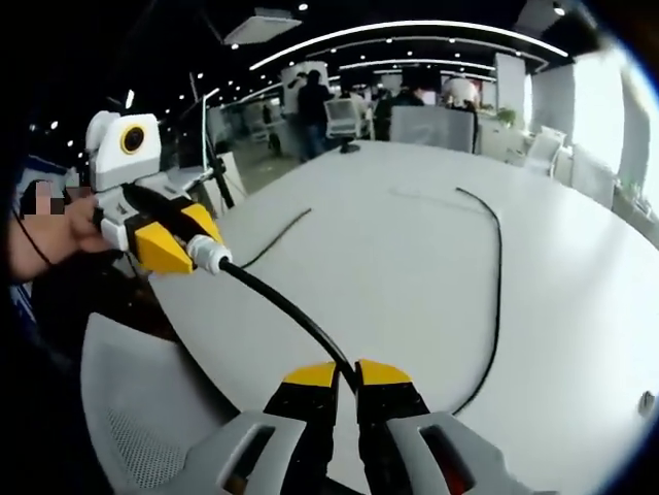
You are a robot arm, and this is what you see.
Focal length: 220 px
> The surface at (160, 269) is how far from the camera?
Around 11.3 cm.
> Camera-to-surface at (350, 121) range?
Its depth is about 247.7 cm.
> Using depth, how far is the surface at (518, 323) from the surface at (472, 316)?
approx 8.2 cm
> The surface at (500, 141) — depth?
Its depth is about 200.5 cm.
> What depth does the camera see the surface at (472, 316) at?
Depth: 25.8 cm.
